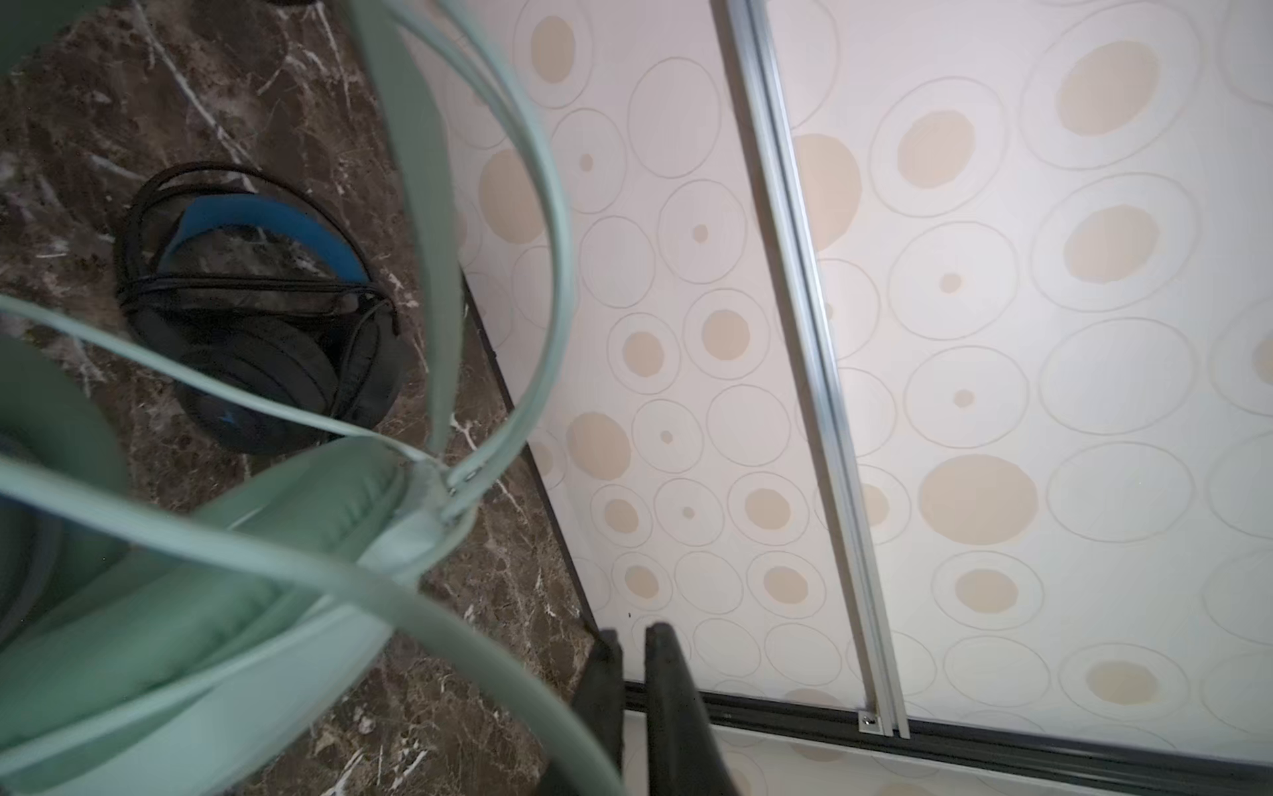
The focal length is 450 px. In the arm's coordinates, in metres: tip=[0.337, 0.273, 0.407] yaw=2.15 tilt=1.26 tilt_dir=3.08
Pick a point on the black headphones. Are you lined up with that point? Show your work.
Black headphones: at (324, 360)
Going straight down, the gripper lands at: (374, 634)
Error right in the picture ≈ 0.060 m (as if seen from straight overhead; perspective puts the point's pixel left of the landing spot)
Error up in the picture ≈ 0.164 m
Picture right, in the arm's axes = (cos(yaw), sin(yaw)) = (cos(2.15), sin(2.15)) = (-0.547, 0.837)
Picture up, in the arm's axes = (-sin(yaw), cos(yaw)) = (-0.837, -0.547)
Move = error right · picture right + error up · picture up = 0.060 · (-0.547, 0.837) + 0.164 · (-0.837, -0.547) = (-0.170, -0.039) m
Target = tip + move = (0.337, 0.273) + (-0.170, -0.039) = (0.167, 0.234) m
Distance to move = √((-0.170)² + (-0.039)²) = 0.174 m
Lined up (within 0.02 m)? 0.174 ≥ 0.02, so no
